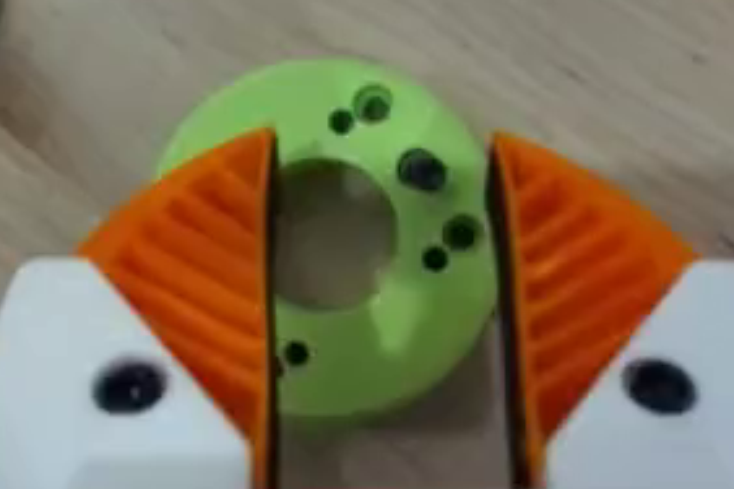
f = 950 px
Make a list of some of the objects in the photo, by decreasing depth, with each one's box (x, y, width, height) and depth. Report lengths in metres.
- dark round object: [442, 216, 40, 34]; 0.231 m
- dark round object: [396, 148, 52, 44]; 0.226 m
- green plastic ring: [159, 60, 338, 361]; 0.224 m

